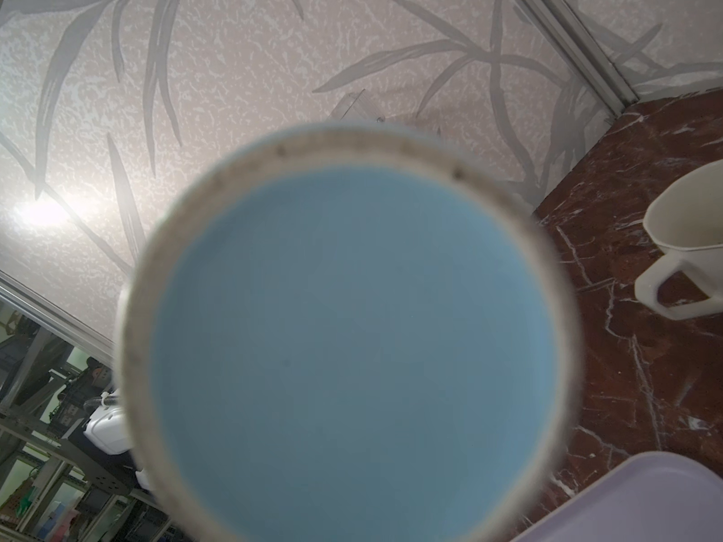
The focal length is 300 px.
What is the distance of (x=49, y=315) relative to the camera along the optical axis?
581 millimetres

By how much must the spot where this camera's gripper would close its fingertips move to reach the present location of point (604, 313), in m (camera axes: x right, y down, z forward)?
(0.293, -0.004, 0.301)

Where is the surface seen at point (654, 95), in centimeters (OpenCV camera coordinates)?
(48.7, -27.8, 58.2)

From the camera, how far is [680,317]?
11.00 inches

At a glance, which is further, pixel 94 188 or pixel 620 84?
pixel 620 84

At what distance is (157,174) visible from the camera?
0.56 metres

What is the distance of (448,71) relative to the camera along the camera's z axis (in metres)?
0.58

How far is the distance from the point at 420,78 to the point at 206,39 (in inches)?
15.30

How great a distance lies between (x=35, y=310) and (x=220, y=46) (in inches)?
25.01

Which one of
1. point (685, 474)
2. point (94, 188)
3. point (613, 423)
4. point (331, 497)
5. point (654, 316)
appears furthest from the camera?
point (94, 188)

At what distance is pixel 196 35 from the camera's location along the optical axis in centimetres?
50.9

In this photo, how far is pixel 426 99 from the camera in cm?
59.4

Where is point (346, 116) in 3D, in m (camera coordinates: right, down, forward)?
(-0.027, -0.233, 0.495)

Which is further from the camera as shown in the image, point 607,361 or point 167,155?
point 167,155

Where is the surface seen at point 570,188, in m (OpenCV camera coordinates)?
(0.352, -0.132, 0.570)

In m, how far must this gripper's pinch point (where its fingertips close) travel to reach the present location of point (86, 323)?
0.81

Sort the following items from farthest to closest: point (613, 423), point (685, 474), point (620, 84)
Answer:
point (620, 84) → point (613, 423) → point (685, 474)

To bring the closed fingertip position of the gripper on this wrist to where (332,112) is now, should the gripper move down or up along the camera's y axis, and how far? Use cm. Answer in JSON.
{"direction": "up", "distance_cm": 33.1}

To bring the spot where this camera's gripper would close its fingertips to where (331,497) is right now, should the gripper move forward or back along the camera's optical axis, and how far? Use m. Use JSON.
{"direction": "back", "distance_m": 0.022}

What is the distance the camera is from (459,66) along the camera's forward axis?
585 mm

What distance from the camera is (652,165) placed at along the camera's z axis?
471 mm

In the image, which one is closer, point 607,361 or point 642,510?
point 642,510

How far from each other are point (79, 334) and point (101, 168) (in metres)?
0.34

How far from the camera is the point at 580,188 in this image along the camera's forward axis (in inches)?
21.68

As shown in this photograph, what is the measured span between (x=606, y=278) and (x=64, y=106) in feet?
2.97

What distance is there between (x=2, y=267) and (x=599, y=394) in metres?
1.04

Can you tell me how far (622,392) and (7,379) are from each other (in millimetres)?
3045
